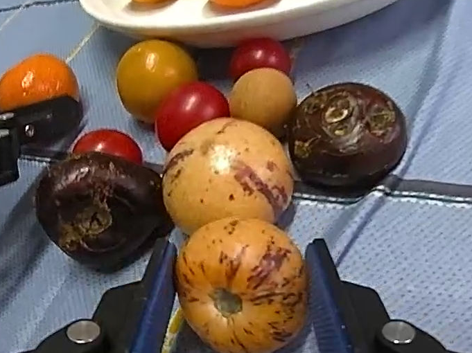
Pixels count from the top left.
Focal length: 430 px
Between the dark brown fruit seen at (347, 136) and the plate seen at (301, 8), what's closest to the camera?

dark brown fruit

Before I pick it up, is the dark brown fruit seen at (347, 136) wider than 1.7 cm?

Yes.

